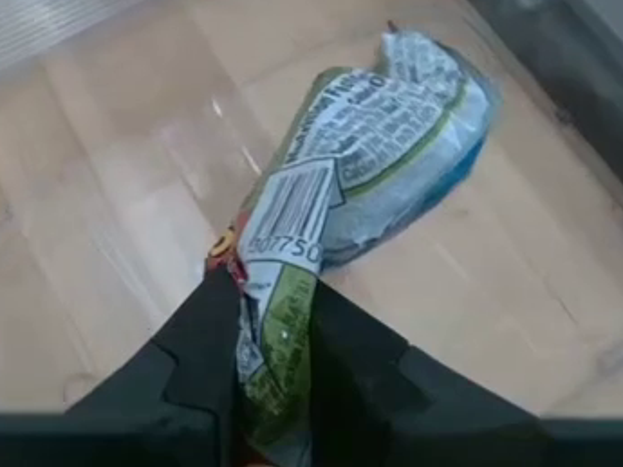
the green-wrapped bar located at column 354, row 170 camera distance ... 11 centimeters
pixel column 206, row 327 depth ... 8 centimeters
measured depth of pixel column 409, row 146 ... 12 centimeters
estimated depth of pixel column 221, row 150 ... 21 centimeters
farther from lens, pixel column 152, row 238 or pixel column 298, row 395 ... Pixel column 152, row 238
